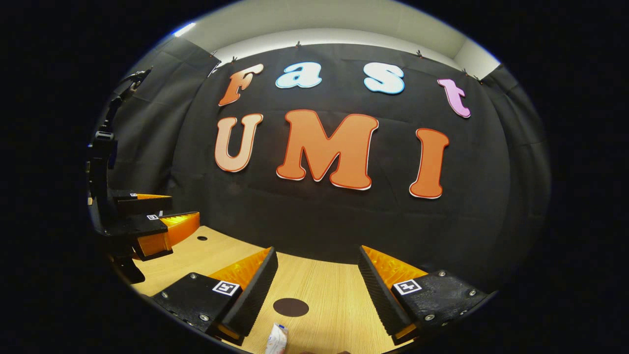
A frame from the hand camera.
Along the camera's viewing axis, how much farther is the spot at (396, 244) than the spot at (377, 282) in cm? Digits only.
42
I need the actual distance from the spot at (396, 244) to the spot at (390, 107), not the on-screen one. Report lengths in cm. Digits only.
58
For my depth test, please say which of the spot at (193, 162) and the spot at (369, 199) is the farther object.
spot at (193, 162)
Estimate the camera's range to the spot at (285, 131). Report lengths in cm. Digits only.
56
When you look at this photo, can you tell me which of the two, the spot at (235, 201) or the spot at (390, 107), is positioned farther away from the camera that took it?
spot at (235, 201)
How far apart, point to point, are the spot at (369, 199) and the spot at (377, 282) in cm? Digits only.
45
